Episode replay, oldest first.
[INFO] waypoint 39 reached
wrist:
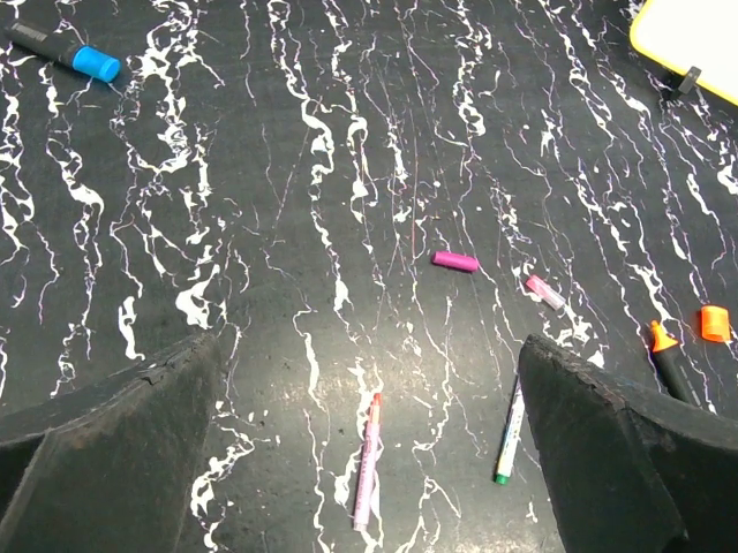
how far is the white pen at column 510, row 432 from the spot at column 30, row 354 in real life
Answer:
About 39.2 cm.
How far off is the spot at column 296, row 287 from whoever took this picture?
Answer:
About 44.3 cm.
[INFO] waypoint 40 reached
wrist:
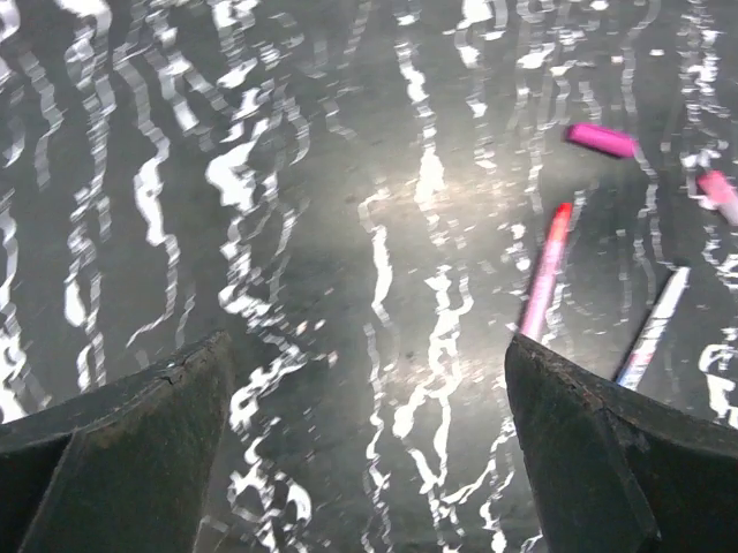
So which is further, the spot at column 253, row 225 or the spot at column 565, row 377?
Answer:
The spot at column 253, row 225.
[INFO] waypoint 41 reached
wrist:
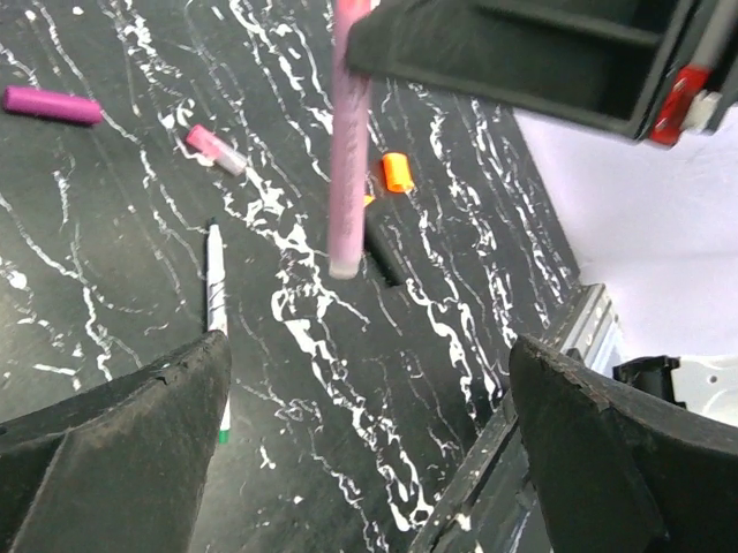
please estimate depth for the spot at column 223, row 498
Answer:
About 27.6 cm.
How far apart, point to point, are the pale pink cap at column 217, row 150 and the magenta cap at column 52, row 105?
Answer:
About 9.4 cm.
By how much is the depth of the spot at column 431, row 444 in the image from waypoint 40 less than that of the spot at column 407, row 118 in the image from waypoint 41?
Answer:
17.7 cm.
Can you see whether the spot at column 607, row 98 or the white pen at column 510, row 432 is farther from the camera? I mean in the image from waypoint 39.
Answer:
The spot at column 607, row 98.
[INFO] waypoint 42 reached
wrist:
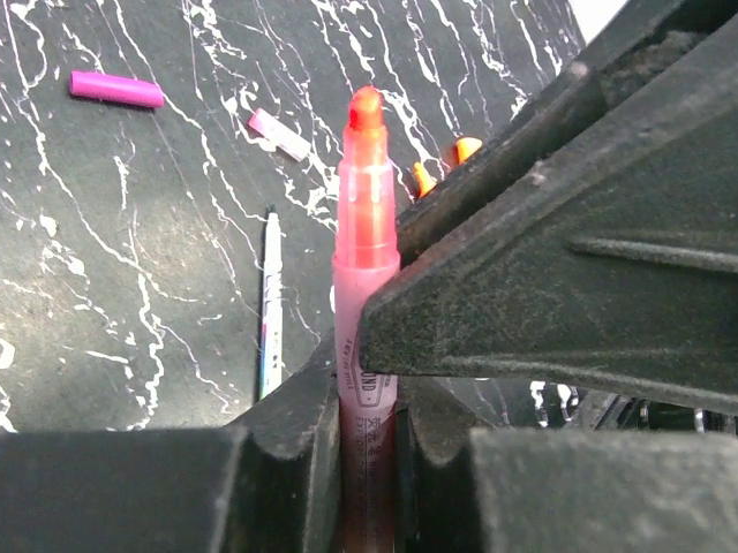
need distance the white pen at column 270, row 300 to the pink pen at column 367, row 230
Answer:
About 21.6 cm.
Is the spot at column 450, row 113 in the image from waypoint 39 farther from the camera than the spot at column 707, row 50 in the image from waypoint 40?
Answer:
Yep.
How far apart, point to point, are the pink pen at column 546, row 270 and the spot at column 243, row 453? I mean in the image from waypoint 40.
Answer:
About 23.4 cm.
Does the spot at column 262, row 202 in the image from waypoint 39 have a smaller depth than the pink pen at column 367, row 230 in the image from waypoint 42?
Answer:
Nope.
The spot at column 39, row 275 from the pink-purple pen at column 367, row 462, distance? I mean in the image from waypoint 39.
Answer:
About 30.8 cm.
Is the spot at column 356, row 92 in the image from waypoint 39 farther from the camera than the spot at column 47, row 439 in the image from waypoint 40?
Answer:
Yep.
